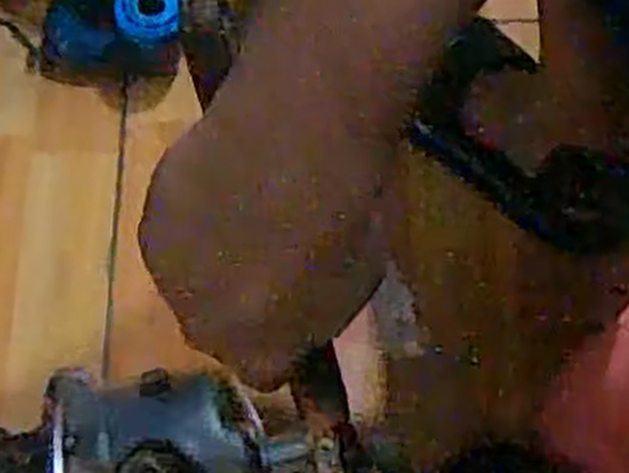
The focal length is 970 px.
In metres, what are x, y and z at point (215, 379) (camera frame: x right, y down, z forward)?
(-0.055, 0.079, 0.550)

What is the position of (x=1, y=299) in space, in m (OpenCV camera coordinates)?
(-0.231, 0.046, 0.724)

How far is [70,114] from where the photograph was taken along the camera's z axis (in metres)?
0.767

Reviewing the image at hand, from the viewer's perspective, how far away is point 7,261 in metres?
0.730

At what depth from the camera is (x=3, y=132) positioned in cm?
80.9

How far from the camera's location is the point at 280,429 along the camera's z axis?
53.6 cm

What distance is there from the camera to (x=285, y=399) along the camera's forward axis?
543 mm

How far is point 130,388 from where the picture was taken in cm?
55.2

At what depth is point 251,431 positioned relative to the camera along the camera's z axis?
531 millimetres

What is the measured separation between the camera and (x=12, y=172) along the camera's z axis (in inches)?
28.99

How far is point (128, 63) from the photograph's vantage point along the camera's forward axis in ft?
2.521

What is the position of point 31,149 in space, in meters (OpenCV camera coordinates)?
(-0.216, -0.067, 0.739)
